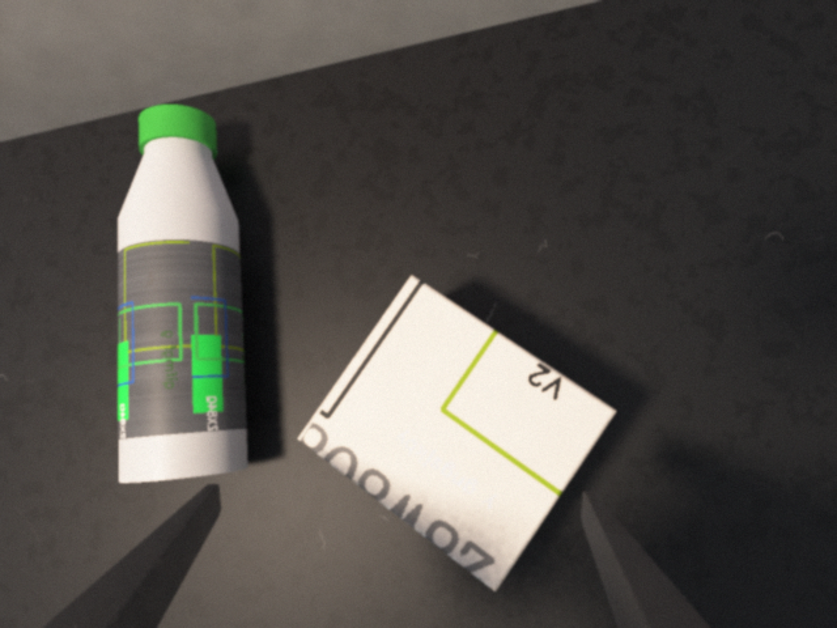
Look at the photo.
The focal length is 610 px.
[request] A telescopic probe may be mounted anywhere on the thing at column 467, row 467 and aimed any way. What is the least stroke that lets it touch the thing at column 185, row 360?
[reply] 3.2 cm
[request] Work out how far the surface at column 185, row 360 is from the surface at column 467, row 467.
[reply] 10.7 cm
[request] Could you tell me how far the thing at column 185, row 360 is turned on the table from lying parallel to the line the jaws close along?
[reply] 84°
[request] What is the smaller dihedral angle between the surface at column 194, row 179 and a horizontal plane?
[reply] 49°
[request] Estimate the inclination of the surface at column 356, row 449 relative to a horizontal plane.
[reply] 0°
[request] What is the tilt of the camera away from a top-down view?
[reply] 13°
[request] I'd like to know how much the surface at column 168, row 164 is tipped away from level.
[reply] 24°
